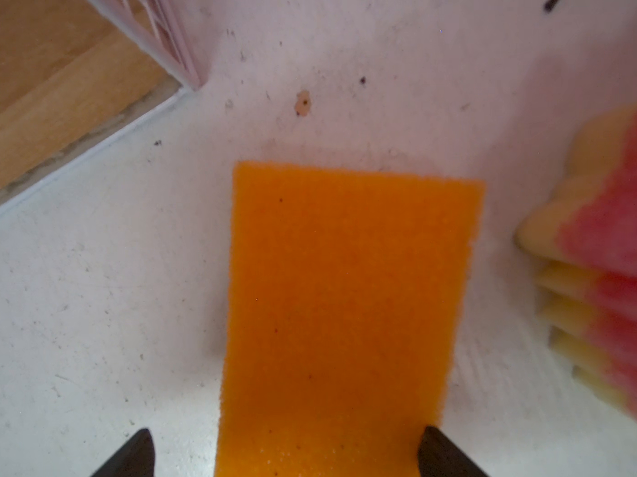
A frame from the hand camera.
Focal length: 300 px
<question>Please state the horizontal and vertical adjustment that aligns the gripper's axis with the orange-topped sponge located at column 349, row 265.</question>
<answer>right: 1.9 centimeters, up: 4.7 centimeters</answer>
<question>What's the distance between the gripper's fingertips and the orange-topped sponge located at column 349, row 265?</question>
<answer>5.6 centimeters</answer>
